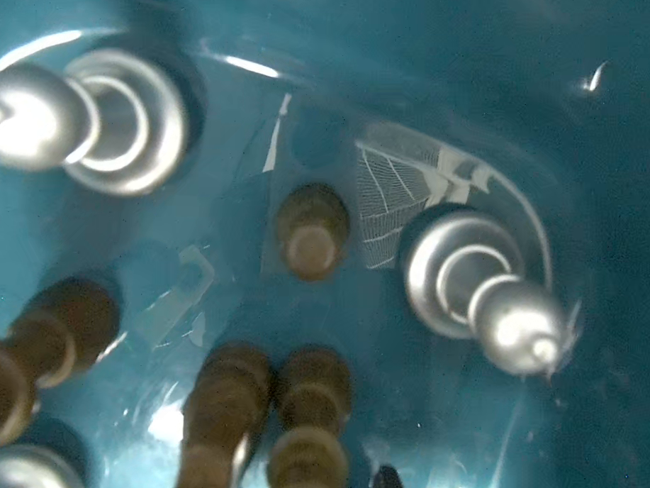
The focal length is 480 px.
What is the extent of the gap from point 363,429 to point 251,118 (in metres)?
0.069

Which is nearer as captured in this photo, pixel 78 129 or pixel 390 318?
pixel 78 129

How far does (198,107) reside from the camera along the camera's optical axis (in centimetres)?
9.7

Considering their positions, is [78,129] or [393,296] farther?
[393,296]

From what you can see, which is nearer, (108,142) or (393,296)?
(108,142)

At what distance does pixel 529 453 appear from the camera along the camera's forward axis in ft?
0.364

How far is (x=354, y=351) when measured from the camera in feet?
0.354

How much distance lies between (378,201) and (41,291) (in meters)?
0.071

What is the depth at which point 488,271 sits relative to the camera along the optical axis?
86 mm

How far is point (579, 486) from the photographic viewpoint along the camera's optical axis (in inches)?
3.90

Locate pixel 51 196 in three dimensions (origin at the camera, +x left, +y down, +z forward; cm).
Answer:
(5.4, -0.9, 10.0)

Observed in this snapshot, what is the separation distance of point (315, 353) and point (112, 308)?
0.141 feet

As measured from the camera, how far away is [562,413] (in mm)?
106

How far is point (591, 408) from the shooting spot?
0.325 feet

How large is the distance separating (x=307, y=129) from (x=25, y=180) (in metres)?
0.057

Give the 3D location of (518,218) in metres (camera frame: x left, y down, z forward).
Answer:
(-0.042, -0.005, 0.100)

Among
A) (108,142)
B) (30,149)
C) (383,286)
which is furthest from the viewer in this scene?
(383,286)

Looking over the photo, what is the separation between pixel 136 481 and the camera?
0.112 meters

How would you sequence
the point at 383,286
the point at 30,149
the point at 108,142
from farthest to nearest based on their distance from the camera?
1. the point at 383,286
2. the point at 108,142
3. the point at 30,149

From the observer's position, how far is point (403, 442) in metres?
0.112

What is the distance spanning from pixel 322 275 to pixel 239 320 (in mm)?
34

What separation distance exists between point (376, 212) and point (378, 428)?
4.7cm

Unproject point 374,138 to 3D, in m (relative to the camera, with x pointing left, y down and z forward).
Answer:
(-0.011, -0.021, 0.099)
